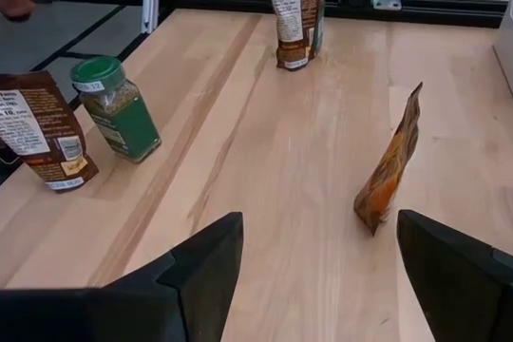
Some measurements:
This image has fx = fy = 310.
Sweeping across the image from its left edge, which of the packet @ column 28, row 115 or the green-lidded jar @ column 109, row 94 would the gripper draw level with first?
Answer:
The packet
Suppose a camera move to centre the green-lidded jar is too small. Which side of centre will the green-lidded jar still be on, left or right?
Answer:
Left
